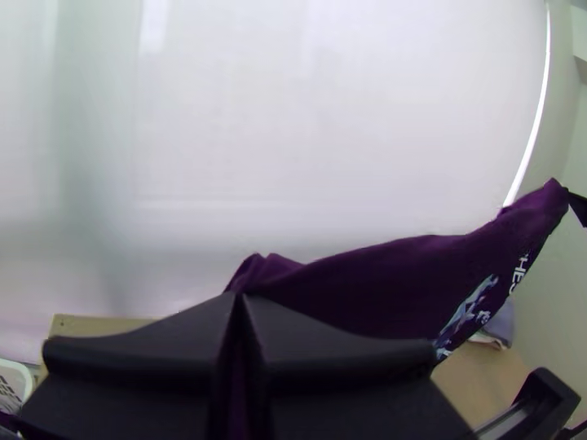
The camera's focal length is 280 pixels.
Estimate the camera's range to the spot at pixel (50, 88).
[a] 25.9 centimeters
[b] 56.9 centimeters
[a]
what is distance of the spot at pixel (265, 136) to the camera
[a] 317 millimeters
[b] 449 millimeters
[b]
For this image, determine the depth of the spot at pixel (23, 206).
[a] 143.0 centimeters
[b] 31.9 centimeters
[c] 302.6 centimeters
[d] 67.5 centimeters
[b]
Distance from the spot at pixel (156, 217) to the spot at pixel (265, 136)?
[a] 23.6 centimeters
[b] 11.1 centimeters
[a]
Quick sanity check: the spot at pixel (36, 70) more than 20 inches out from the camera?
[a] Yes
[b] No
[b]
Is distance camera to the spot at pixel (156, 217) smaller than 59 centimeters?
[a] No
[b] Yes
[b]
